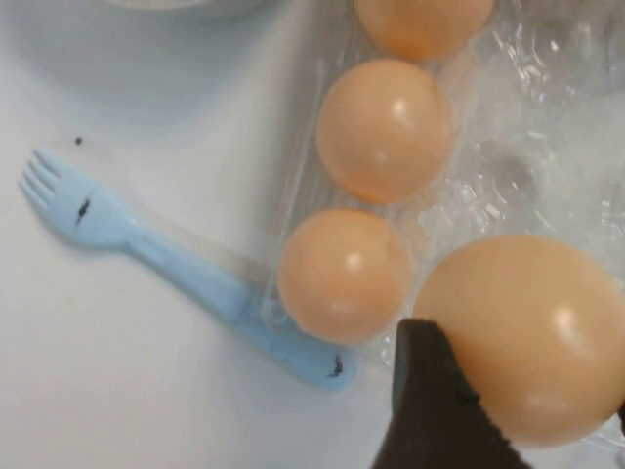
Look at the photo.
Of the egg near (532, 337) and the point at (571, 149), the camera is closer to the egg near (532, 337).
The blue fork near (177, 265) sits 25.5 centimeters from the camera.
The image puts the point at (444, 73) at a depth of 22.3 centimeters.
From the lens, the point at (440, 356) is about 9.9 centimeters away.
In this image, the depth of the point at (372, 449) is roughly 24.3 centimeters.
The camera sees the point at (264, 241) at a depth of 25.1 centimeters.
The image puts the point at (208, 24) at a depth of 25.3 centimeters.
The point at (416, 37) sits 20.2 centimeters from the camera.
